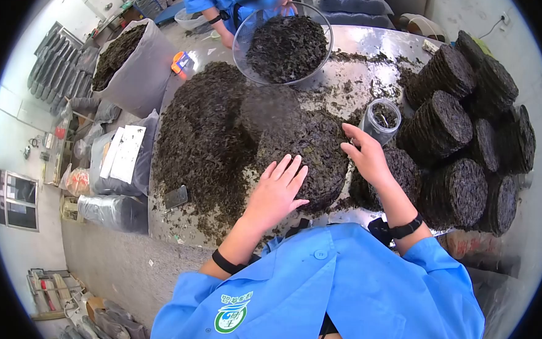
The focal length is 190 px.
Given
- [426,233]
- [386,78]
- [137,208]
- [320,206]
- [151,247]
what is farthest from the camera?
[151,247]

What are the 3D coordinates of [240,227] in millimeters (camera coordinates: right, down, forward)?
(-57, 110, 342)

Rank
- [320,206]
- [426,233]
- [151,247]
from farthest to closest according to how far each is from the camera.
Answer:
[151,247] > [320,206] > [426,233]

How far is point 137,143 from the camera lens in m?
0.795

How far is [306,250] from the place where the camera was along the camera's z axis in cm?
27.4

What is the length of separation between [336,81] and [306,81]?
13.9 cm

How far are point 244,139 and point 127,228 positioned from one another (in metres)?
0.791

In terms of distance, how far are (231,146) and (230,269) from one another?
0.511m

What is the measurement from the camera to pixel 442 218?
1.292 ft

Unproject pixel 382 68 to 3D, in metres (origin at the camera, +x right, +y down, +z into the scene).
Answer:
(0.546, -0.491, 0.710)

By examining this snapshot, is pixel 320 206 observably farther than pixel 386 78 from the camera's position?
No

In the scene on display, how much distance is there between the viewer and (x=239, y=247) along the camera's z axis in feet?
1.069

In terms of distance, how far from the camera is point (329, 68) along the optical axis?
763 mm

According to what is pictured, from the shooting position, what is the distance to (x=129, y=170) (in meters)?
0.777

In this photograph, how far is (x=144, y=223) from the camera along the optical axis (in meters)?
0.858

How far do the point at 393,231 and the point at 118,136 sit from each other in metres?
1.273

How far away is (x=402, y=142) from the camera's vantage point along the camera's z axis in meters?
0.580

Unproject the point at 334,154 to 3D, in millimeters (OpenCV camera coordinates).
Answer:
(131, -30, 376)

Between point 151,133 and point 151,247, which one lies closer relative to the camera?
point 151,133

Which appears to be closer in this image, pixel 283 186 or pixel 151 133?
pixel 283 186

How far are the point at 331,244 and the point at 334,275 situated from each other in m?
0.074

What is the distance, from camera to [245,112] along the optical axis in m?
0.631

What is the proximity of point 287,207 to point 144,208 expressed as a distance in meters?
0.926
